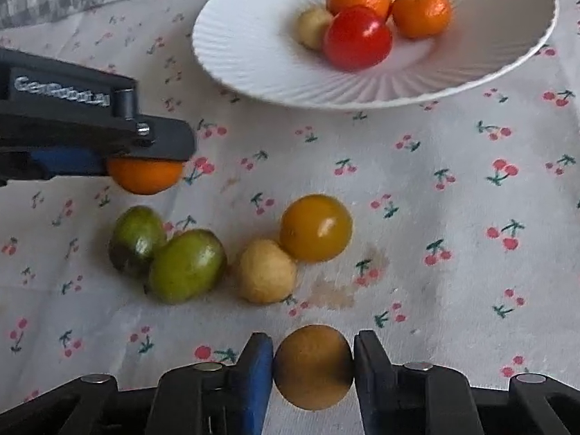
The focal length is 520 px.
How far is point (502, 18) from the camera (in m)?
0.27
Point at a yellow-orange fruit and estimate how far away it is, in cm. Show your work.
Pixel: (317, 227)
Opposite edges: (280, 224), (351, 234)
Apparent size = √((351 - 280)² + (234 - 224)²) = 72 px
True size ≈ 2.9 cm
Distance = focal length · true size / apparent size = 520 · 2.9 / 72 = 20.9 cm
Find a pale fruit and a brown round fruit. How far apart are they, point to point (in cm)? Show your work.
Pale fruit: pixel (266, 272), depth ≈ 20.2 cm
Brown round fruit: pixel (313, 377), depth ≈ 12.3 cm
Offset across the image ≈ 2.6 cm
Depth offset = 20.2 - 12.3 = 7.9 cm
Distance = √(offset across the image² + depth offset²) = √(2.6² + 7.9²) = 8.3 cm
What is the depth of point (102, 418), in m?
0.08
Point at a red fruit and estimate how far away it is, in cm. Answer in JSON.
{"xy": [356, 38], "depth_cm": 27.4}
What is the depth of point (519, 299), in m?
0.19
